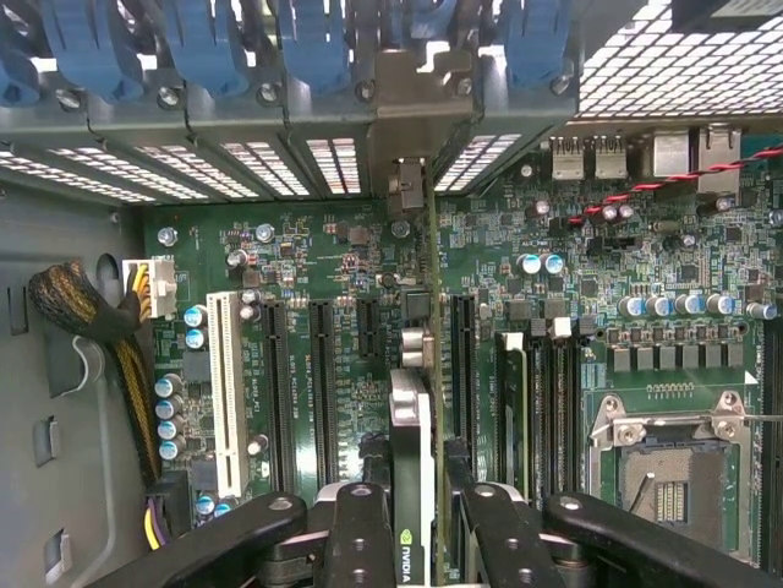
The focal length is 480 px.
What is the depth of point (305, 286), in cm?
20.9
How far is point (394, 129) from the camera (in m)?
0.105
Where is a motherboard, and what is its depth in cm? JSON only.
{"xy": [602, 358], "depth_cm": 21.5}
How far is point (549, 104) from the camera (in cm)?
10.1
